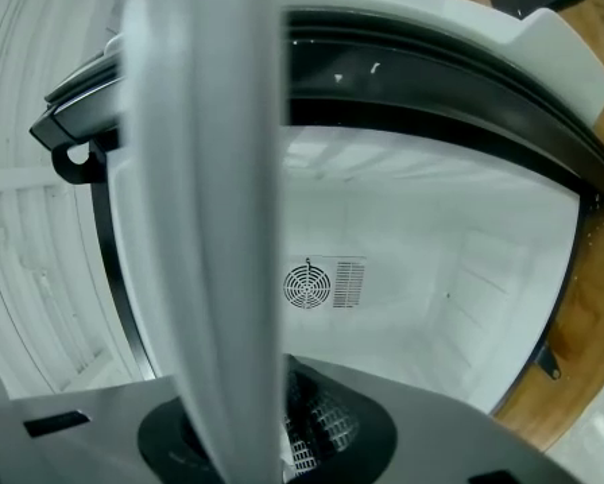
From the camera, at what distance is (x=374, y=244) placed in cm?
33.4

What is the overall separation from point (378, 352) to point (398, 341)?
4.7 cm

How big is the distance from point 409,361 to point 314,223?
0.342 meters

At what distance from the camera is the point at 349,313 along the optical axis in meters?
0.364

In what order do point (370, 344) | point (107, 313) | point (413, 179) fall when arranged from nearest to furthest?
point (413, 179)
point (370, 344)
point (107, 313)

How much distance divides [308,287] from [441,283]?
24.4 cm

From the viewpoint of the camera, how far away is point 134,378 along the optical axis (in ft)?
4.542

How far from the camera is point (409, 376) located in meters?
0.329

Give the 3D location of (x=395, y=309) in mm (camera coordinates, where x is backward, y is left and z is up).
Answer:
(-364, -179, -124)

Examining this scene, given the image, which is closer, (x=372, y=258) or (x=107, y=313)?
(x=372, y=258)

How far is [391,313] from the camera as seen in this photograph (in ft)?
1.199

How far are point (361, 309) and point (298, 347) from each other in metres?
0.147

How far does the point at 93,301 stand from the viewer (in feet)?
3.664

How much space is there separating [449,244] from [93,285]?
2081 mm

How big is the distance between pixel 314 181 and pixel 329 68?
0.241 m

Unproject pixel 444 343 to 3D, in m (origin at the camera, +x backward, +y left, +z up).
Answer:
(-0.314, -0.263, -0.176)

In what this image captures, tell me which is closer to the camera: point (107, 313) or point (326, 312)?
point (326, 312)

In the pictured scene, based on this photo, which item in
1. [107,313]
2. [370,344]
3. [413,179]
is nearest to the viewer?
[413,179]

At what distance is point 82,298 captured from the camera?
1.074 meters

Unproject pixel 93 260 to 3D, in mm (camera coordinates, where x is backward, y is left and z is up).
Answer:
(-1077, 1583, -124)

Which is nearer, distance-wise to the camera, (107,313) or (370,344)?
(370,344)

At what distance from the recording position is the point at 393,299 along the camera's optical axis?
0.359 meters

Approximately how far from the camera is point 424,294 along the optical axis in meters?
0.356
